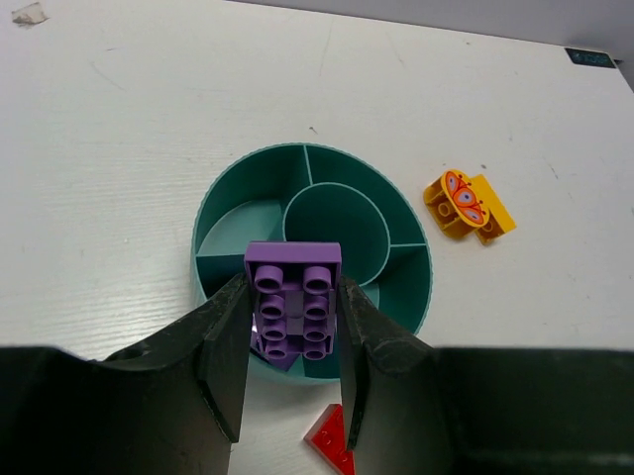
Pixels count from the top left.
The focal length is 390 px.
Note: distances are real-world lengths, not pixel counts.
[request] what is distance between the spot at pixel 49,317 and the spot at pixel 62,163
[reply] 11.9 cm
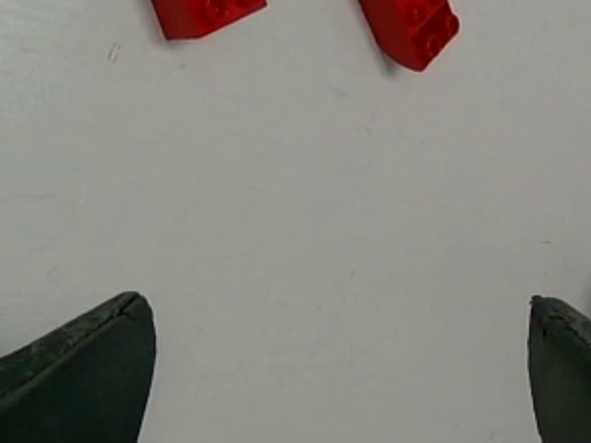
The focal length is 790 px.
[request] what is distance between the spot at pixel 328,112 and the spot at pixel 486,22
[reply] 11.9 cm
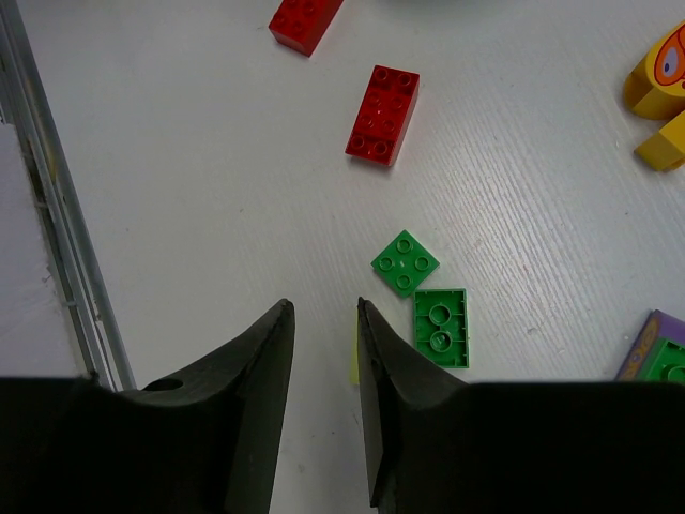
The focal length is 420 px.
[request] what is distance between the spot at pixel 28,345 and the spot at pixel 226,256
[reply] 19.2 cm
